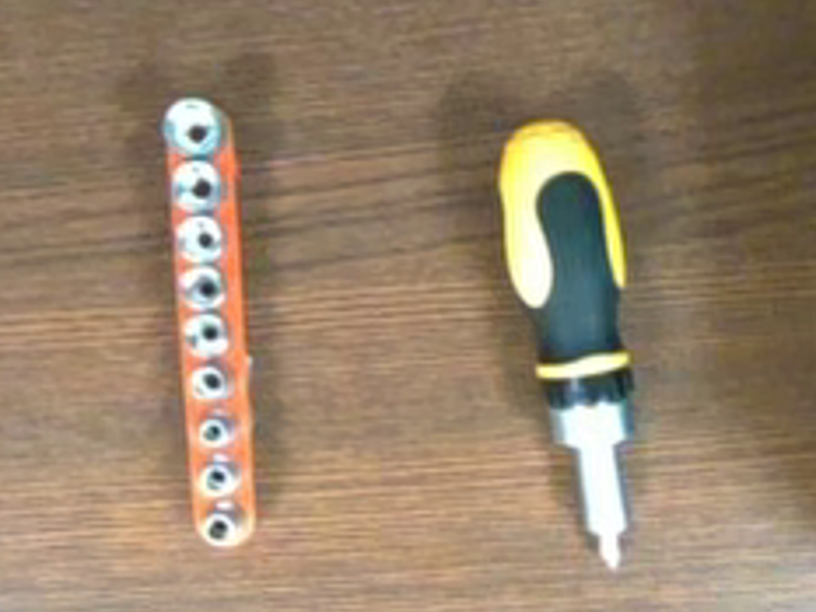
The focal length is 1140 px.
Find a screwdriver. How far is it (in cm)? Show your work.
Position in the image: (558, 208)
Edge pixels: (543, 125), (616, 563)
Span in the image = sqrt((616 - 543)^2 + (563 - 125)^2) = 444 px
Physical span: about 12.1 cm
Depth = focal length * physical span / span in the image = 1140 * 12.1 / 444 = 31.1 cm
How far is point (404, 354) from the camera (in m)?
0.32
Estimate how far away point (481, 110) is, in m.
0.33
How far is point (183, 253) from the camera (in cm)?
30.4
